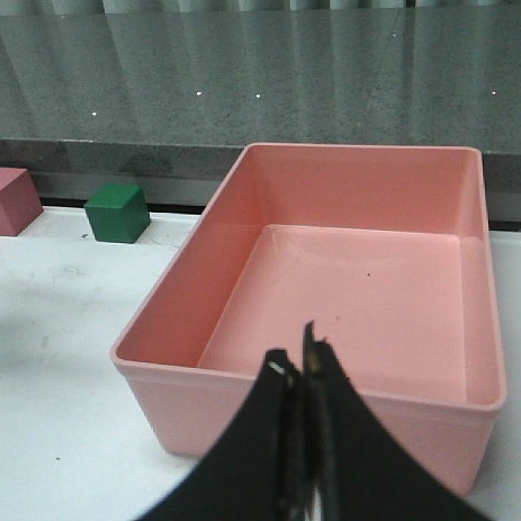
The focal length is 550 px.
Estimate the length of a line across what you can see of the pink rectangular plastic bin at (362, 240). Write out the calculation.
Actual span: about 23.5 cm
Opposite edges: (162, 277), (497, 325)
Span in the image = sqrt((497 - 162)^2 + (325 - 277)^2) = 338 px
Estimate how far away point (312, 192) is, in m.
0.602
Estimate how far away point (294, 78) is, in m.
0.780
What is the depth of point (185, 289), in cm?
44.2
